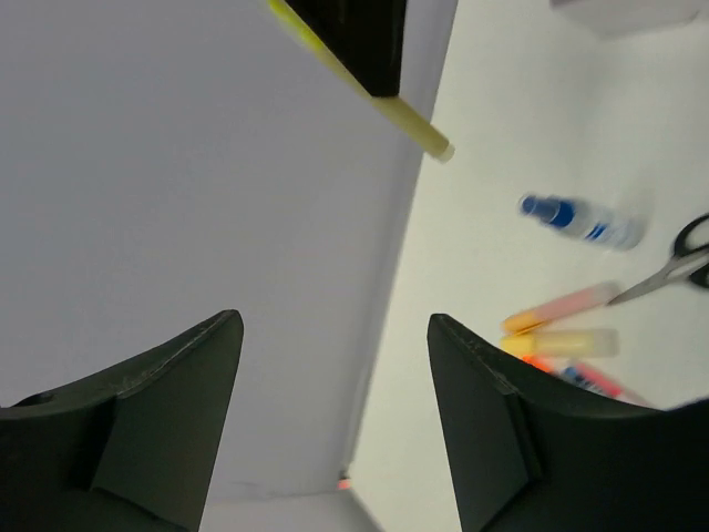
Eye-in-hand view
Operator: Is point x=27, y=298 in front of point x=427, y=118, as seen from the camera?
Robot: yes
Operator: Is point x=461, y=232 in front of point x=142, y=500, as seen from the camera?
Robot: no
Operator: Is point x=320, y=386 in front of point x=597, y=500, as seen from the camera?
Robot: no
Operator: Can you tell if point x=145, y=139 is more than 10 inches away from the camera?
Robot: yes
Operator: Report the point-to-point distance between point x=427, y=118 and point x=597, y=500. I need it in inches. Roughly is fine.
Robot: 27 inches
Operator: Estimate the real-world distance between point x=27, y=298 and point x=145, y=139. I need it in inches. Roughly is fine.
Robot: 9 inches
